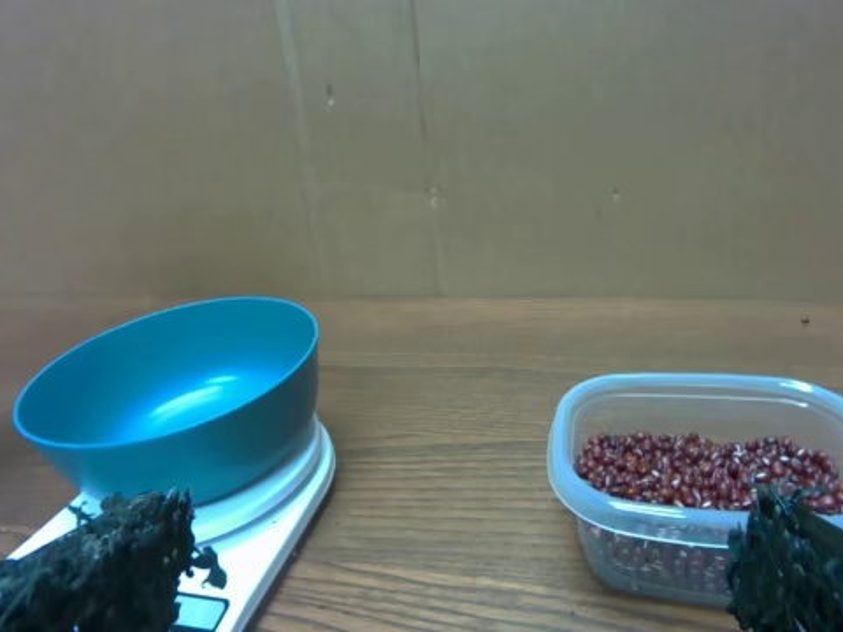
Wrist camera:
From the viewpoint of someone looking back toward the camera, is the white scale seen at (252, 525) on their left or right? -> right
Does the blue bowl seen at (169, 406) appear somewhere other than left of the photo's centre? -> no
